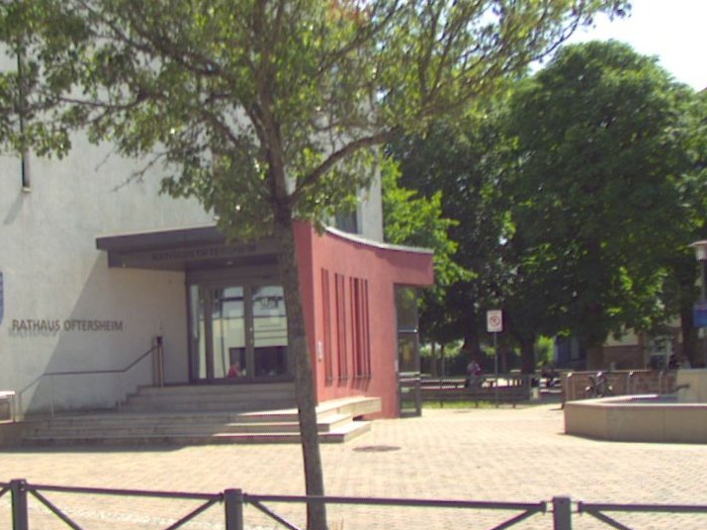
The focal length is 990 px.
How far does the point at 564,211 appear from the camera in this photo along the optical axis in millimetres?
41078

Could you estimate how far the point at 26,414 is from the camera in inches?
760

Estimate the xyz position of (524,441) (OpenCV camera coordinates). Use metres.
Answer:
(2.82, 2.93, 17.44)

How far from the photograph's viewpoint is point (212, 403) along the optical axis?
2092cm

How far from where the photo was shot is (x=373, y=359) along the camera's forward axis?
25.7m

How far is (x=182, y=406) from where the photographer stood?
68.9 ft

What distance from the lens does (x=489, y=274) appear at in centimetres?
4223

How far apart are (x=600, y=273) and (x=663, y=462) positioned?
94.5 feet

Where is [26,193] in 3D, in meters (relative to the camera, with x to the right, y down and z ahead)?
(-6.76, -1.52, 19.94)

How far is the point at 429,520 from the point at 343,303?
47.7 feet

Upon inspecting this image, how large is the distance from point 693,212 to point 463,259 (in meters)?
8.84

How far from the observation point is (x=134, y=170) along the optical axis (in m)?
7.62

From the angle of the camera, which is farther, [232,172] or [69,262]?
[69,262]

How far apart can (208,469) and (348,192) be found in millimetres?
7714

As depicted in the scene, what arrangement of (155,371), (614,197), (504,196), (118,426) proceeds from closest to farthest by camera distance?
(118,426)
(155,371)
(614,197)
(504,196)

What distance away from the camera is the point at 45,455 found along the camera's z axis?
17.2 metres

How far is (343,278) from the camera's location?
2416cm

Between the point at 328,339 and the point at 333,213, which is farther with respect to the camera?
the point at 328,339

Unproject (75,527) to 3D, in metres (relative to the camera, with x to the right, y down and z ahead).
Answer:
(-2.73, 2.52, 9.33)

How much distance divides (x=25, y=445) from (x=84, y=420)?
4.16ft

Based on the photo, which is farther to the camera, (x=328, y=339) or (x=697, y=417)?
(x=328, y=339)

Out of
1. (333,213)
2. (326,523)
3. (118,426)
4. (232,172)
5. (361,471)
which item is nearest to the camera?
(232,172)

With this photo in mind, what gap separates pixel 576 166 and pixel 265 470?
2948cm
